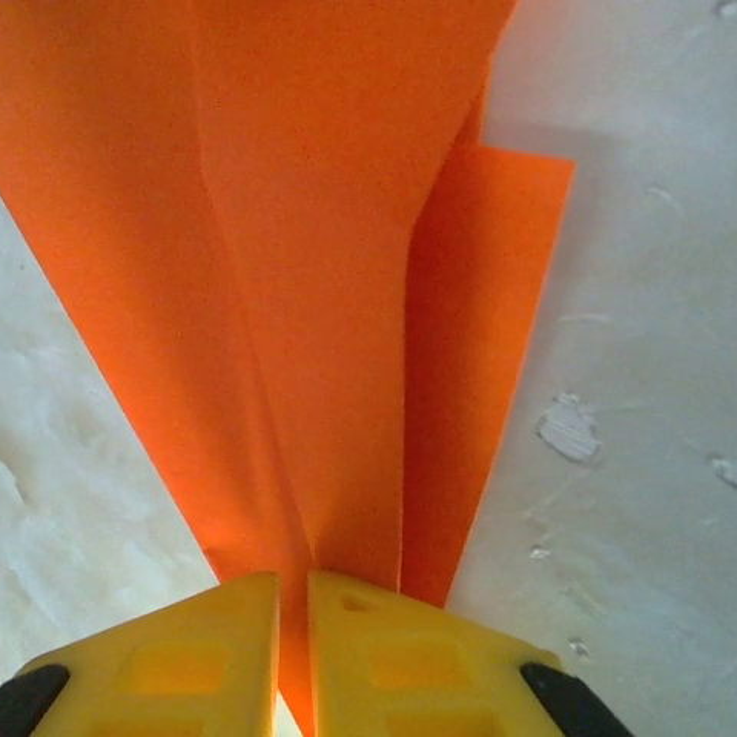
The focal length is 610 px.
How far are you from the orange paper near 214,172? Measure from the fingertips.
6.6 centimetres.
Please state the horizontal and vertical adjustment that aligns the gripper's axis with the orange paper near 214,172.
1.2 centimetres to the left, 6.1 centimetres up.
